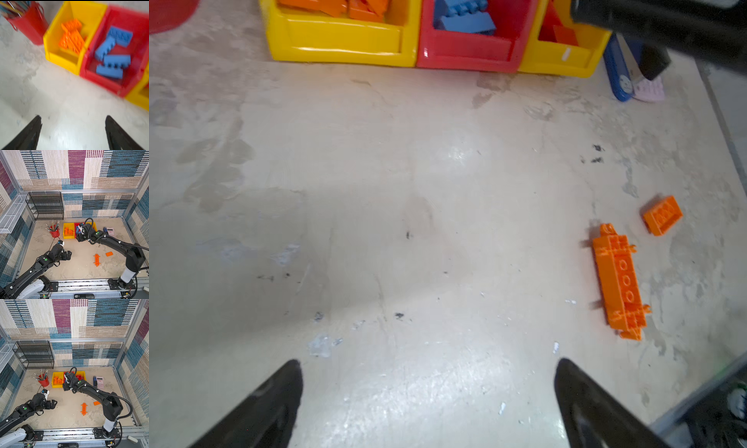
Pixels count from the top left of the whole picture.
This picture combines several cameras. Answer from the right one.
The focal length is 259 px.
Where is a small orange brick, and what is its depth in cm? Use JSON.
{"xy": [662, 215], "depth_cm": 35.2}
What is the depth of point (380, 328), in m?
0.211
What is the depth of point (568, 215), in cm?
30.8
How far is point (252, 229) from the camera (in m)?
0.196
